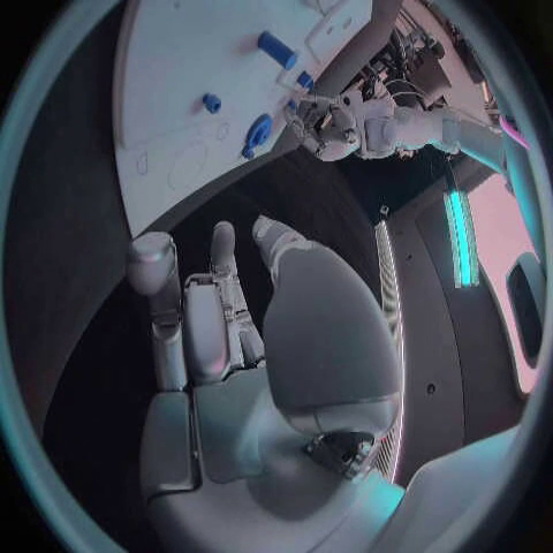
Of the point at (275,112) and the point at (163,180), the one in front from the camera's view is the point at (163,180).
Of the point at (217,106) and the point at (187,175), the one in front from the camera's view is the point at (217,106).
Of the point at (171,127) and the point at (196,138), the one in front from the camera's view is the point at (171,127).
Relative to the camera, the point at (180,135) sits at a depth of 11.7 cm.
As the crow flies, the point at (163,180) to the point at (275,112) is 23.8 cm.
